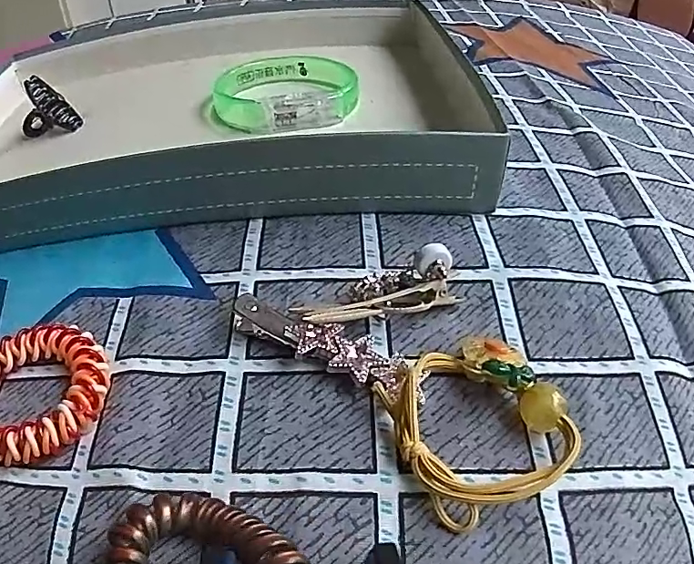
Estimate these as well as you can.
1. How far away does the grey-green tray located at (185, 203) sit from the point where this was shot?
From the viewpoint of this photo, the grey-green tray located at (185, 203) is 8.2 in away.
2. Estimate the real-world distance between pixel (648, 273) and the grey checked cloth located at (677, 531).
The actual distance between pixel (648, 273) and the grey checked cloth located at (677, 531) is close to 4.3 in.
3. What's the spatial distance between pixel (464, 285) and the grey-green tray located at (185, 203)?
Measured in 3D, the distance from pixel (464, 285) to the grey-green tray located at (185, 203) is 4.2 in.
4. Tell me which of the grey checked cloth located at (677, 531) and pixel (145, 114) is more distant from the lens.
Depth comparison of the grey checked cloth located at (677, 531) and pixel (145, 114): the farther is pixel (145, 114).
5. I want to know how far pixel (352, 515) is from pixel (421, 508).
The vector from pixel (352, 515) to pixel (421, 508) has a length of 0.7 in.
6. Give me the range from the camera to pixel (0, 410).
Looking through the camera, pixel (0, 410) is about 6.0 in away.
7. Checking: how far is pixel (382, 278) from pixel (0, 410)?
The direct distance between pixel (382, 278) and pixel (0, 410) works out to 5.2 in.
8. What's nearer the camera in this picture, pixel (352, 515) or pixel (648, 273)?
For pixel (352, 515) versus pixel (648, 273), closer to the camera is pixel (352, 515).
